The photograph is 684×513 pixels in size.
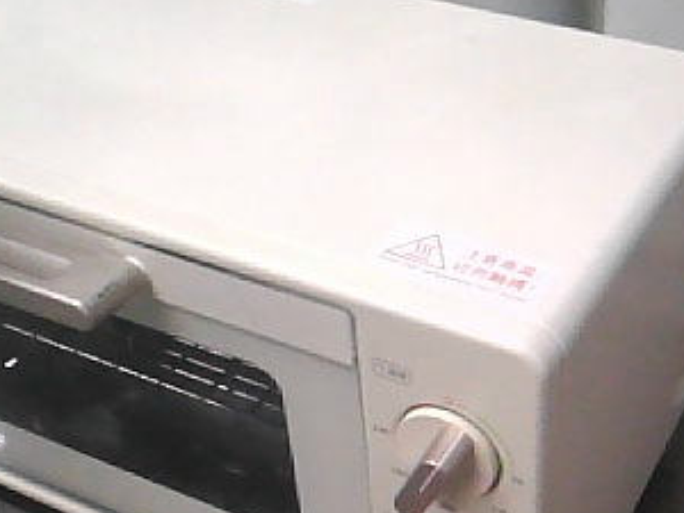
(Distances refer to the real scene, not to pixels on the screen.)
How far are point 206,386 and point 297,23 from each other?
0.574ft

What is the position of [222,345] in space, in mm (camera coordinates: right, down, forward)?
(-40, 30, 380)

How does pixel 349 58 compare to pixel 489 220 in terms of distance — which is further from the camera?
pixel 349 58

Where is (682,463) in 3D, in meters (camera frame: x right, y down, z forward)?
(0.169, 0.103, 0.541)

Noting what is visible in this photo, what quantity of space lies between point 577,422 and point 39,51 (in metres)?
0.27

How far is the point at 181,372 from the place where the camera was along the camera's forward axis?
0.41 m

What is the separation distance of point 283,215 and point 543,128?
11.0 centimetres

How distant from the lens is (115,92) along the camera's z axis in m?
0.45

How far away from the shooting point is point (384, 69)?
0.46 meters

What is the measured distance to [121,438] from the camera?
456mm

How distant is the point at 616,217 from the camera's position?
36.7cm

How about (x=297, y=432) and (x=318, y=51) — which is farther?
(x=318, y=51)

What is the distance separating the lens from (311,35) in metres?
0.49

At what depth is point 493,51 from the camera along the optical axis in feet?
1.55

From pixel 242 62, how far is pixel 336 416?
0.17 metres

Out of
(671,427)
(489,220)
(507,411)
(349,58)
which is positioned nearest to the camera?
(507,411)

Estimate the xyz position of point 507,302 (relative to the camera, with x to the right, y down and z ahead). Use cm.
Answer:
(4.9, 1.4, 33.2)

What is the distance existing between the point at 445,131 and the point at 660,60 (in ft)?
0.36

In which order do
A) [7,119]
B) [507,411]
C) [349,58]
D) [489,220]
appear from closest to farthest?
[507,411]
[489,220]
[7,119]
[349,58]

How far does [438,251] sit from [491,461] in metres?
0.07

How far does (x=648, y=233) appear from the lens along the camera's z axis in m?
0.37

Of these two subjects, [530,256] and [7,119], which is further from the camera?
[7,119]

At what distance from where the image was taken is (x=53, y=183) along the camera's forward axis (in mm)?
394
